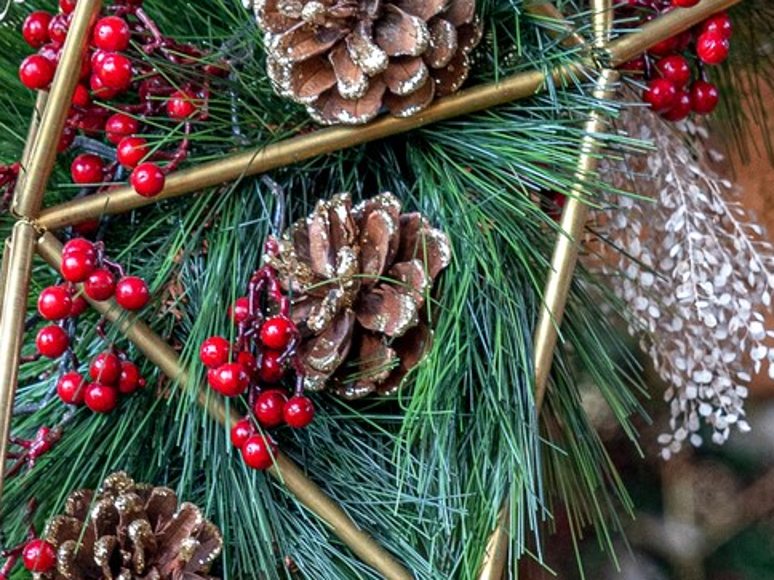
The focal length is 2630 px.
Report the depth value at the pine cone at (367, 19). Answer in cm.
Looks like 80.5 cm.

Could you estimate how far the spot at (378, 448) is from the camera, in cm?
Roughly 84.3 cm from the viewpoint.

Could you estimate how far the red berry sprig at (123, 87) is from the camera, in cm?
It's 80.9 cm away.

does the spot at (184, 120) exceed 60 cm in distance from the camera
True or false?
true

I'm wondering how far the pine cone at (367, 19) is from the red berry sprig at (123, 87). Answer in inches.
roughly 3.0 in

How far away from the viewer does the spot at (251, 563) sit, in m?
Depth: 0.831 m.

